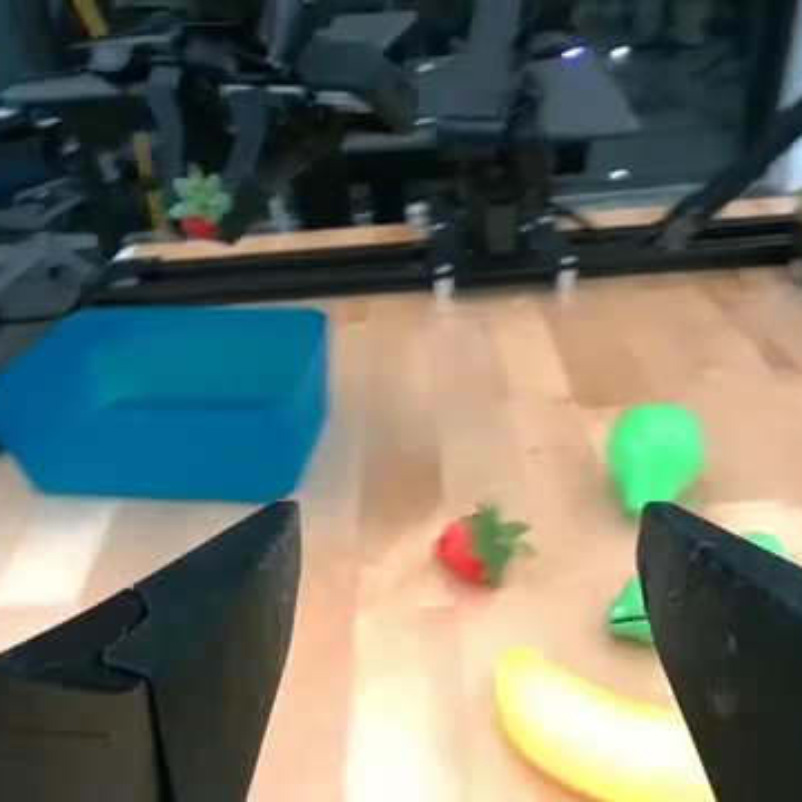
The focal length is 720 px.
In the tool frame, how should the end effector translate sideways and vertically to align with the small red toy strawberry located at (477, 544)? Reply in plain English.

Aligning the claw with the small red toy strawberry located at (477, 544) in the gripper frame takes 0.9 inches right and 4.7 inches down.

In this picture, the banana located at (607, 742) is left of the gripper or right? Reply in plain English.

Measured against the claw, the banana located at (607, 742) lies right.

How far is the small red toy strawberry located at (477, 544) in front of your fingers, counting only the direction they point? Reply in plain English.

Moving straight along its axis, the tool tip reaches the level of the small red toy strawberry located at (477, 544) after 7.8 inches.

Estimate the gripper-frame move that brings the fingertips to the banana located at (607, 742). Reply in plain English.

The fingertips will meet the banana located at (607, 742) after a gripper-frame move of 2.3 inches right, 5.5 inches down and 3.9 inches forward.

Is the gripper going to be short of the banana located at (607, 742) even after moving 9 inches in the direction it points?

no

